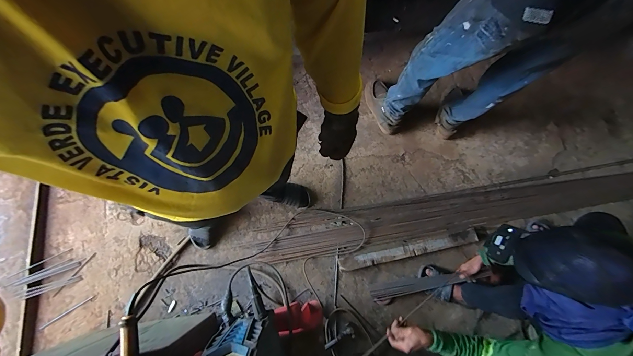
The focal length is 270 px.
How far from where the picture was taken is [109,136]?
0.667ft

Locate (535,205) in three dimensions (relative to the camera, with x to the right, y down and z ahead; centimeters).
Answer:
(102.4, 13.1, 128.4)

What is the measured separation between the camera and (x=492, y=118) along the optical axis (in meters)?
1.39

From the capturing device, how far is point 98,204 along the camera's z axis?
1.22m

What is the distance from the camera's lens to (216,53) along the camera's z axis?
20.7cm

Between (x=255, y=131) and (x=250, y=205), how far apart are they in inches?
40.29

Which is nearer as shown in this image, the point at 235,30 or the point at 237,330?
the point at 235,30

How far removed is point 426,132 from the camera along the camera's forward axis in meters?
1.38

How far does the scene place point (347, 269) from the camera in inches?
45.70

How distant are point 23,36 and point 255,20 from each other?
0.12 metres

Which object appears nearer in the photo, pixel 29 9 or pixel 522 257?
pixel 29 9

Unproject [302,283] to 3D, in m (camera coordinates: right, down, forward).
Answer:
(-0.061, 0.457, 1.184)

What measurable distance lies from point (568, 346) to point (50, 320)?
5.657 feet

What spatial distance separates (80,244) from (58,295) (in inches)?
8.16

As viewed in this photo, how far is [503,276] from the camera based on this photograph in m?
1.14

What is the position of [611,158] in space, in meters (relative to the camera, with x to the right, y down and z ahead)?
(1.442, -0.095, 1.343)

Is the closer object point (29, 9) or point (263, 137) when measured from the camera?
point (29, 9)

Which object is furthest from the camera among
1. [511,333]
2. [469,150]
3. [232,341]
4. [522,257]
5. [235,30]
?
[469,150]

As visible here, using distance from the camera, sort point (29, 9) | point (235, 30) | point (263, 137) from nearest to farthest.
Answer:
point (29, 9) < point (235, 30) < point (263, 137)

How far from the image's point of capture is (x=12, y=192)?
1.22m

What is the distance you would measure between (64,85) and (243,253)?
1121 mm

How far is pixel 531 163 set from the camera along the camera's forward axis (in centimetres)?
134.6

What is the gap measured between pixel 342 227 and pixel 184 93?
43.29 inches
